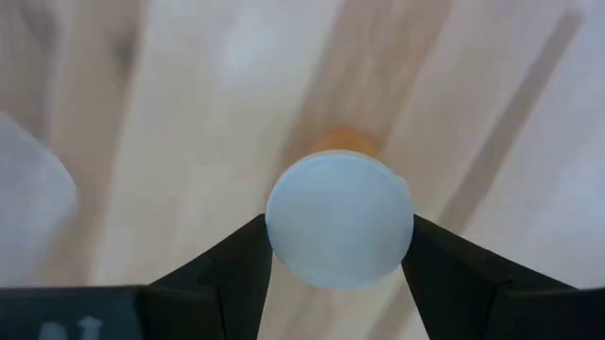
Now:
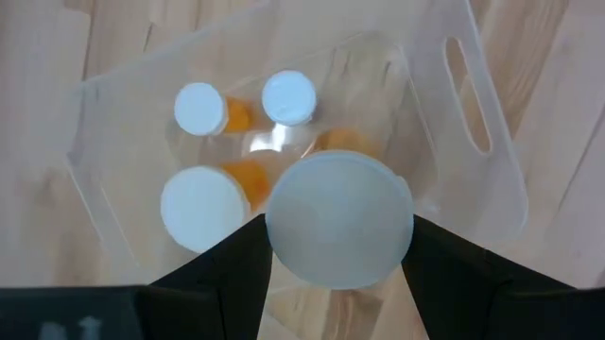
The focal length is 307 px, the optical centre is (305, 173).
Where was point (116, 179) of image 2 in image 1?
out of view
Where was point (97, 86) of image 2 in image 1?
out of view
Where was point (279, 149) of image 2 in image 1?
out of view
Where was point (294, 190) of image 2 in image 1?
moved
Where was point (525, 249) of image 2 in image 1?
out of view
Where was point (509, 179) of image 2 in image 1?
out of view
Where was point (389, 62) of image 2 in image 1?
out of view
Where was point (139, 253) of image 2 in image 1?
out of view
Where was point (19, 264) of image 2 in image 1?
out of view
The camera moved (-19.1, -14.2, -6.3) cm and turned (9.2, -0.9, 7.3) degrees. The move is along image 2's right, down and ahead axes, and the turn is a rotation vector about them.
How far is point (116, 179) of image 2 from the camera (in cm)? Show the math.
In image 1: out of view, so can't triangulate
Depth ≈ 23.1 cm
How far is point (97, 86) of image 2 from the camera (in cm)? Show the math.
In image 1: out of view, so can't triangulate
Depth ≈ 22.1 cm
